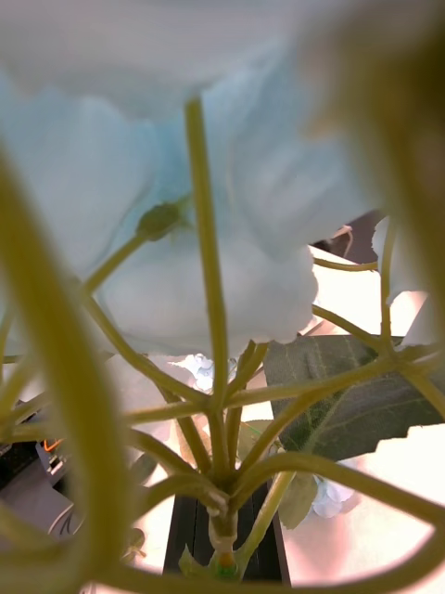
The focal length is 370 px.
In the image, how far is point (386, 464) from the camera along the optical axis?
46.3cm

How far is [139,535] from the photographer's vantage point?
1.864 ft

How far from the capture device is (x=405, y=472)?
443mm

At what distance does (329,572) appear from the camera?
0.406 m

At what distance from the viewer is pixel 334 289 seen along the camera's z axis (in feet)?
2.632

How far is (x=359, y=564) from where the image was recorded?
15.64 inches

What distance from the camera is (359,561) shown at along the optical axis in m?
0.399

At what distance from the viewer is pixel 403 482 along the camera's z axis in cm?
43.7

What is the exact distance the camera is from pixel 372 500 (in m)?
0.440
